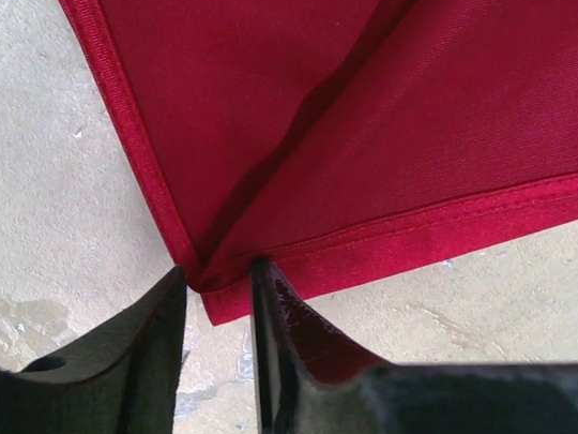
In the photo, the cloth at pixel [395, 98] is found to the right of the gripper.
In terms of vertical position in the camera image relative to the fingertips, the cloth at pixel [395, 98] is further up.
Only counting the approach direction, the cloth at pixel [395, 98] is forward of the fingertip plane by 2.8 centimeters.
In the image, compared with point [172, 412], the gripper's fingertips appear higher.
